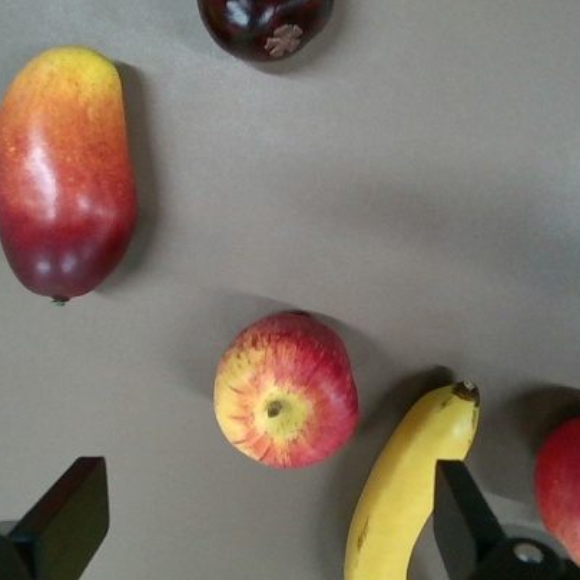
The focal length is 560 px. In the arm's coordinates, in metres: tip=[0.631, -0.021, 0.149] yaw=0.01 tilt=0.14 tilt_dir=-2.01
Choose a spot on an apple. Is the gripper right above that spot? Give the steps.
Apple: at (287, 394)
Going straight down, the gripper lands at: (295, 371)
Gap right in the image ≈ -0.004 m
Gap up in the image ≈ -0.012 m
Image right, in the arm's axes = (cos(yaw), sin(yaw)) = (cos(0.01), sin(0.01)) = (1.000, 0.010)
Image up, in the arm's axes = (-sin(yaw), cos(yaw)) = (-0.010, 1.000)
Move = gap right × image right + gap up × image up = -0.004 × (1.000, 0.010) + (-0.012) × (-0.010, 1.000) = (-0.004, -0.012) m
Target = tip + move = (0.631, -0.021) + (-0.004, -0.012) = (0.627, -0.033) m
Distance to move = √((-0.004)² + (-0.012)²) = 0.013 m
Lined up (within 0.02 m)? 0.013 < 0.02, so yes
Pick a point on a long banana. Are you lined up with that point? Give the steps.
Long banana: at (436, 430)
Going straight down, the gripper lands at: (295, 371)
Gap right in the image ≈ 0.071 m
Gap up in the image ≈ -0.045 m
Image right, in the arm's axes = (cos(yaw), sin(yaw)) = (cos(0.01), sin(0.01)) = (1.000, 0.010)
Image up, in the arm's axes = (-sin(yaw), cos(yaw)) = (-0.010, 1.000)
Move = gap right × image right + gap up × image up = 0.071 × (1.000, 0.010) + (-0.045) × (-0.010, 1.000) = (0.071, -0.044) m
Target = tip + move = (0.631, -0.021) + (0.071, -0.044) = (0.702, -0.065) m
Distance to move = √(0.071² + (-0.044)²) = 0.084 m
Lined up (within 0.02 m)? 0.084 ≥ 0.02, so no
